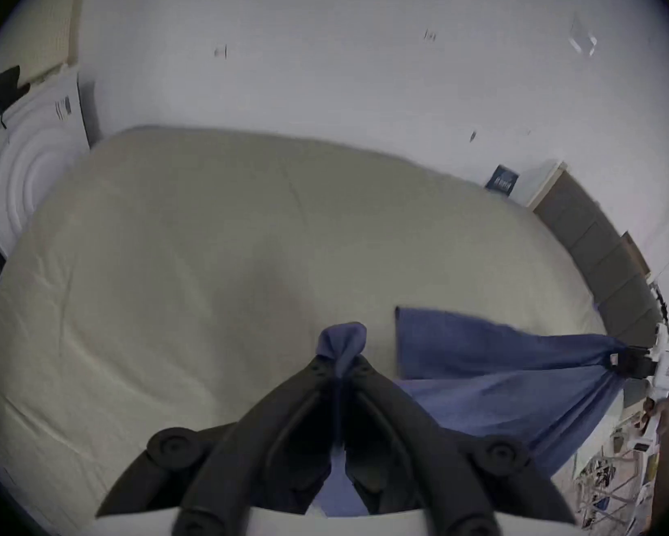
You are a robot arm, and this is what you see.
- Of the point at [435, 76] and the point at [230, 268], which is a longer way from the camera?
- the point at [435, 76]
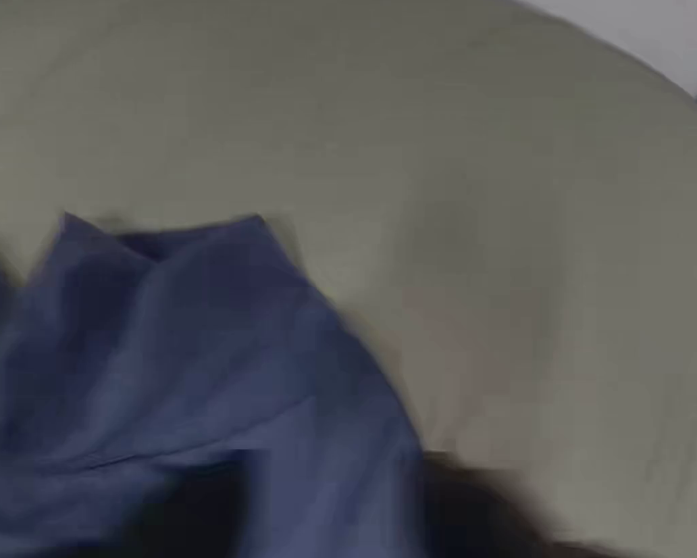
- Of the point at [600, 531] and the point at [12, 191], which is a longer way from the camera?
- the point at [12, 191]
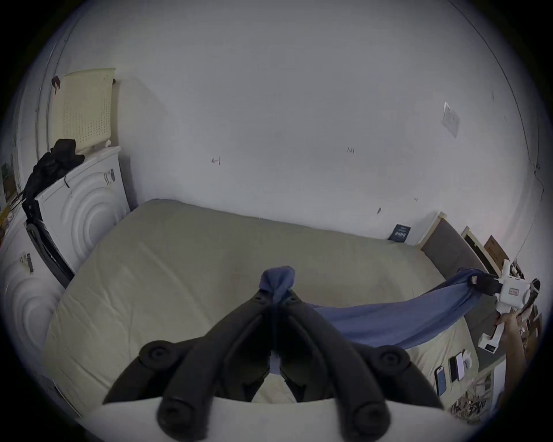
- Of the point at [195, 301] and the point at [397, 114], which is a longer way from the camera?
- the point at [397, 114]
